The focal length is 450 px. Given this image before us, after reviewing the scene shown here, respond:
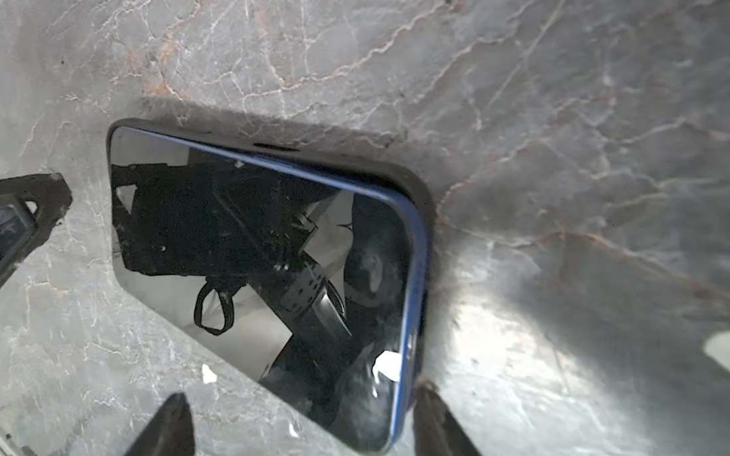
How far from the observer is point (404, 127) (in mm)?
125

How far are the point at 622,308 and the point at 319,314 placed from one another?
0.073 m

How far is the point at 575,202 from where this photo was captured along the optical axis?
11.0 cm

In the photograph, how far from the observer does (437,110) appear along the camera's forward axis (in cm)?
11.9

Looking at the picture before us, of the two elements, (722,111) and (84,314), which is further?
(84,314)

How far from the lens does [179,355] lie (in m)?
0.215

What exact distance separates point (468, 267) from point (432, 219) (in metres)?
0.015

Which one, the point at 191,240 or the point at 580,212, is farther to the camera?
the point at 191,240

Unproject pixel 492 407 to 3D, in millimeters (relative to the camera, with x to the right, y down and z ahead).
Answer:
(32, 44, 134)

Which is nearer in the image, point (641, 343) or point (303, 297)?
point (641, 343)

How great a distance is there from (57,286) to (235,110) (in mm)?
215

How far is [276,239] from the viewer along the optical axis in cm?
13.7

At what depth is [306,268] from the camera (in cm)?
13.3

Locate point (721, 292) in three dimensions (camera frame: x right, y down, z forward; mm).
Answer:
(68, 11, 101)

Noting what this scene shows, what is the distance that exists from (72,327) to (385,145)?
0.261 metres

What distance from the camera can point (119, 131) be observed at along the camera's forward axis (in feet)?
0.592

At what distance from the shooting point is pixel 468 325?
0.430 ft

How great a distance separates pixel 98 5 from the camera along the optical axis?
189mm

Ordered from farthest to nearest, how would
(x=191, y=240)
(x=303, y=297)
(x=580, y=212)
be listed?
(x=191, y=240) → (x=303, y=297) → (x=580, y=212)

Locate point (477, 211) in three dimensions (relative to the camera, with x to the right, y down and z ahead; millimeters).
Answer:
(28, -5, 121)

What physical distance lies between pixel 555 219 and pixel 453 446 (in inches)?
2.12

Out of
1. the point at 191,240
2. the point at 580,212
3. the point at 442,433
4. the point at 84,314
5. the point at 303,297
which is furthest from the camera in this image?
the point at 84,314

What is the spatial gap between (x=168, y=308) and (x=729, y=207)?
0.589ft
